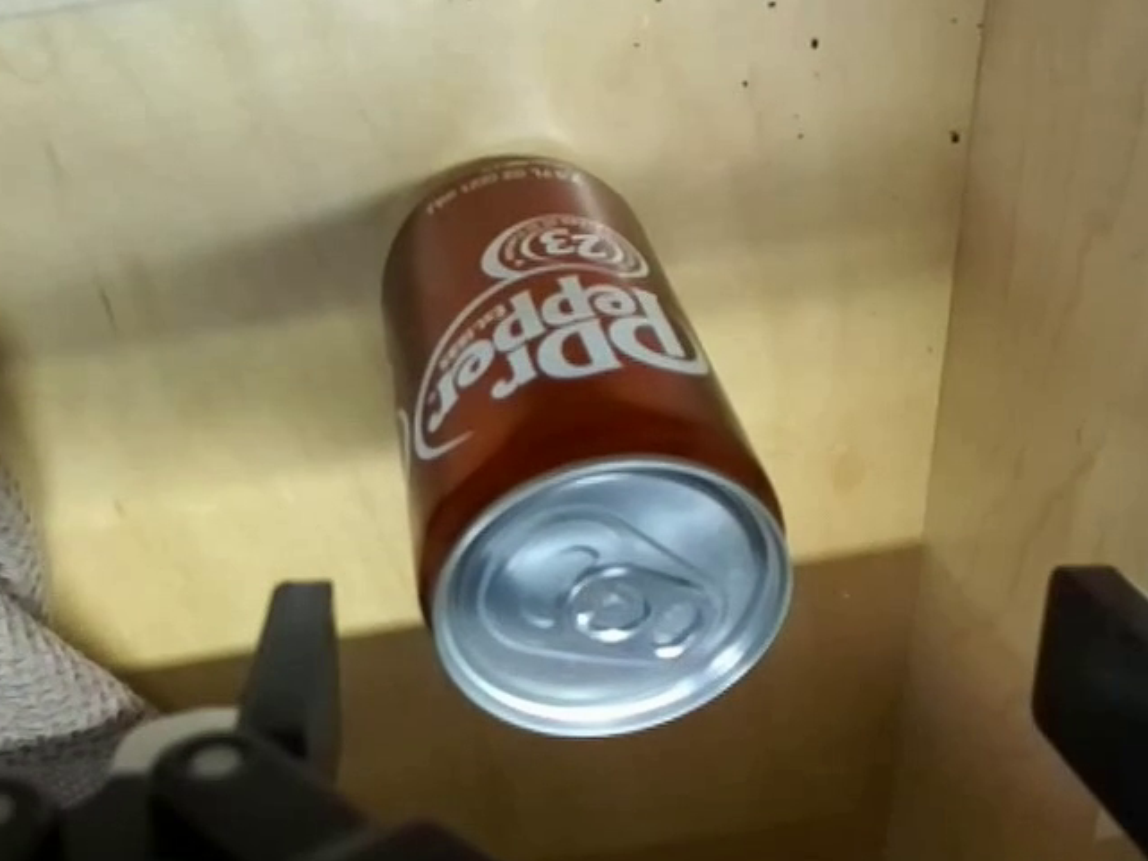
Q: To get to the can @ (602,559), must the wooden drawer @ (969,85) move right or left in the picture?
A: left
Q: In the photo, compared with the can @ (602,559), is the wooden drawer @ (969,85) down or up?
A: up
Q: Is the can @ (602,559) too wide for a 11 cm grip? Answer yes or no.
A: no
